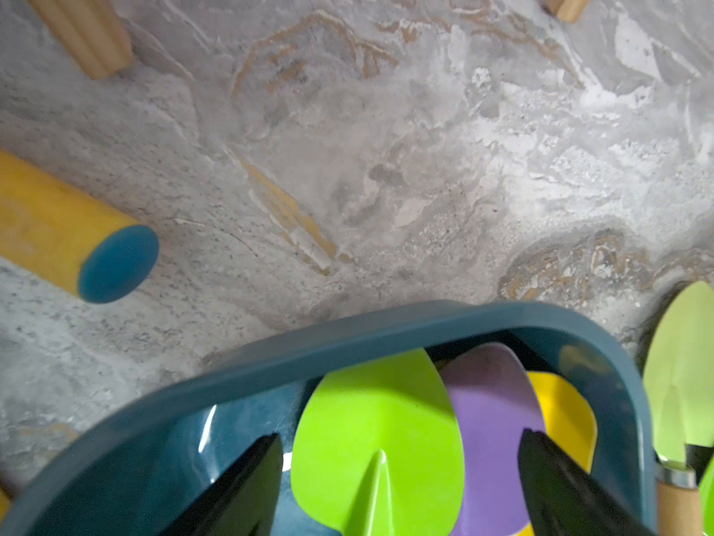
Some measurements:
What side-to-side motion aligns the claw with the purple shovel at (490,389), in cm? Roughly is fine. 3 cm right.
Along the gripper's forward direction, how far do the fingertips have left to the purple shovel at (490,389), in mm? 19 mm or so.
